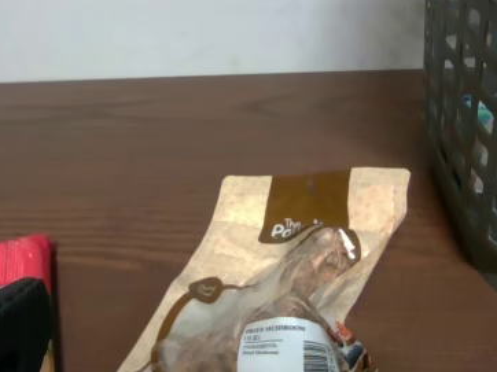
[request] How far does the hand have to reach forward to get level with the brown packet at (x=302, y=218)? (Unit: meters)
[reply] 0.217 meters
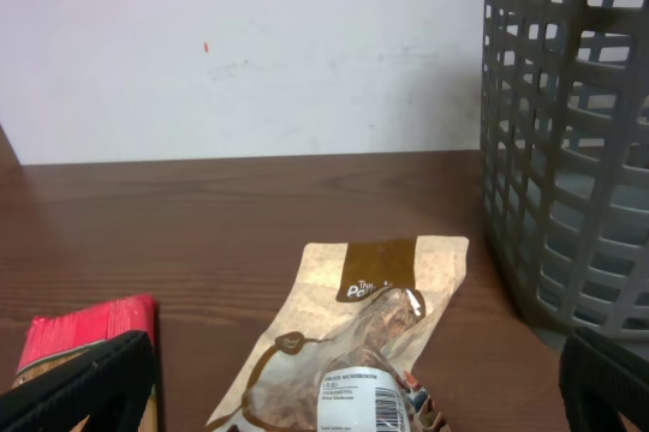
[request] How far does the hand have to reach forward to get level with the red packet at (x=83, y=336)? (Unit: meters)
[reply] 0.142 meters
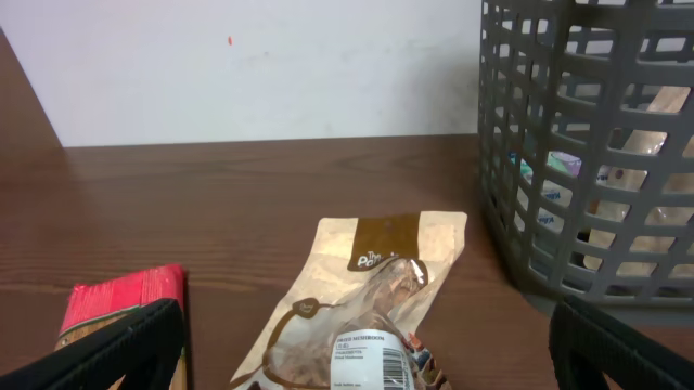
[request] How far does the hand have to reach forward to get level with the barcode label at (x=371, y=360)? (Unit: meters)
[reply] 0.072 meters
